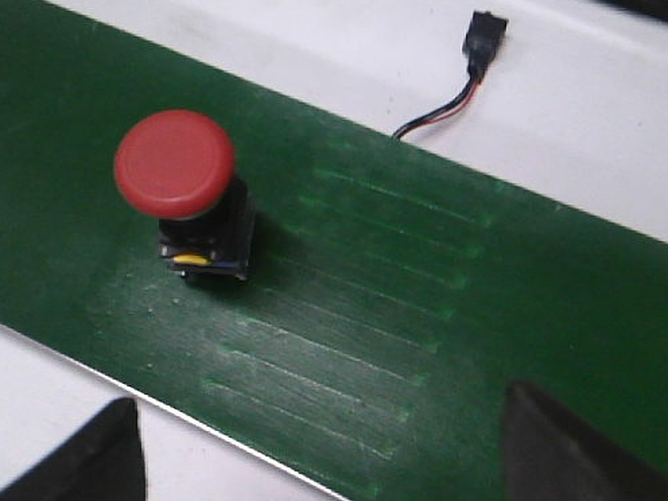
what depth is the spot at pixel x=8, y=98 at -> 305 millimeters
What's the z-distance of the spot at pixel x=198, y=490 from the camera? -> 309 millimeters
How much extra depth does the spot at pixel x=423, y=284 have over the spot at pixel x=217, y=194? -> 57 millimeters
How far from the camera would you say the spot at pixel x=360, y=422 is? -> 252 millimeters
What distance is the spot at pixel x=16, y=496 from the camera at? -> 80 millimeters
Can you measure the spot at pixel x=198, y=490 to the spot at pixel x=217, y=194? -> 164 millimeters
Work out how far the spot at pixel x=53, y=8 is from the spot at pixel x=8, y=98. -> 52 millimeters
